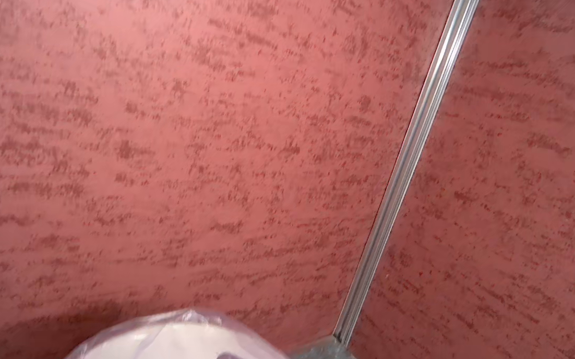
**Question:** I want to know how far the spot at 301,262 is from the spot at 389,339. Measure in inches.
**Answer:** Roughly 12.8 inches in a straight line.

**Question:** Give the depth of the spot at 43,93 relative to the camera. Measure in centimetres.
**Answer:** Depth: 36.1 centimetres.

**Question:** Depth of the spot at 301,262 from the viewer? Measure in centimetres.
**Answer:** It's about 76.4 centimetres away.

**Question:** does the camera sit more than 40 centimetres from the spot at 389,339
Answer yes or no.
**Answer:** yes

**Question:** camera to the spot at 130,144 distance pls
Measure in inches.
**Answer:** Looks like 17.2 inches.

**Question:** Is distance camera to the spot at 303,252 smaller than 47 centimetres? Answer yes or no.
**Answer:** no

